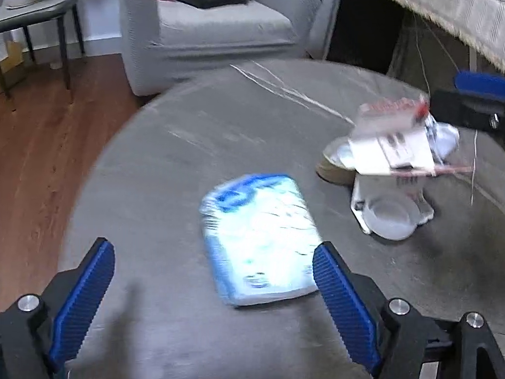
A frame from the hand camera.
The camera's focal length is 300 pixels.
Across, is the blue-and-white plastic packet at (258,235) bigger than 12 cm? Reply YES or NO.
NO.

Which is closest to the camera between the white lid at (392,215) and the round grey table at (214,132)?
The white lid sits closer.

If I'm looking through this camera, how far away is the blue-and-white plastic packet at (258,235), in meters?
Depth: 0.15 m.

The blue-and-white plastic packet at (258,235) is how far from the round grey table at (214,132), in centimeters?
It comes to 11 cm.

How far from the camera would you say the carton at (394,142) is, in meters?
0.19 m.

